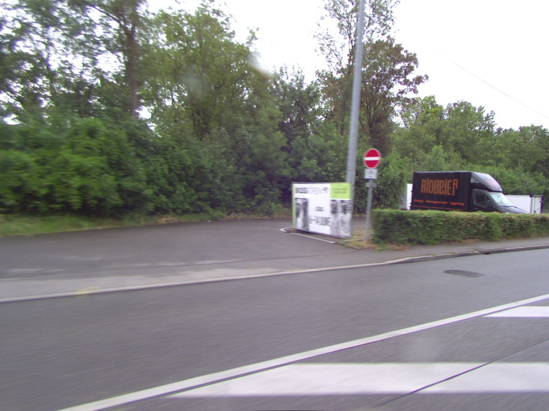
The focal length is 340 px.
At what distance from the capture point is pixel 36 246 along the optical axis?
29.3 ft

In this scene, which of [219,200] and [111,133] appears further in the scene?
[219,200]

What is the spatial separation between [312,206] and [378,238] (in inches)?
114

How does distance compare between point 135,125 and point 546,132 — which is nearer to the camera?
point 135,125

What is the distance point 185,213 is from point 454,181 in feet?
49.3

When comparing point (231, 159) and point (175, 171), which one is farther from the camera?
point (231, 159)

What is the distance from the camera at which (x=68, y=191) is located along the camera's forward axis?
14.0m

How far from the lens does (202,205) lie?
20.2 metres

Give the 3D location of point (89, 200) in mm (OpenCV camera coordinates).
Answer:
(-8037, -206, 15227)

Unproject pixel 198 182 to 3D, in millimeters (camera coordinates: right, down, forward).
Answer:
(-4348, -1277, 19810)

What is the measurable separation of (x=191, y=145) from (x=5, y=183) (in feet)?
32.0

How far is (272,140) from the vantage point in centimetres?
2123

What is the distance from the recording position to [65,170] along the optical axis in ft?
44.9

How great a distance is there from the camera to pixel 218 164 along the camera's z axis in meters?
21.0

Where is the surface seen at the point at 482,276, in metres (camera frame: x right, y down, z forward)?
(4.45, 1.45, 6.95)

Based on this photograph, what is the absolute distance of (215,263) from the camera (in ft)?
24.7

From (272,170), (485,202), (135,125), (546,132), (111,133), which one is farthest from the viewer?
(546,132)

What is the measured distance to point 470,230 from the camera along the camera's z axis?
1279 cm

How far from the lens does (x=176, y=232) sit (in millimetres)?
12248

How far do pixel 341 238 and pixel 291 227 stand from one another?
3.32 meters

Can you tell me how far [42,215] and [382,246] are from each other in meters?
12.9

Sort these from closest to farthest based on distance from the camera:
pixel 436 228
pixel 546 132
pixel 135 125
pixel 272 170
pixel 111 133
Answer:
pixel 436 228 → pixel 111 133 → pixel 135 125 → pixel 272 170 → pixel 546 132

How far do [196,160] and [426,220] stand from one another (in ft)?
41.2
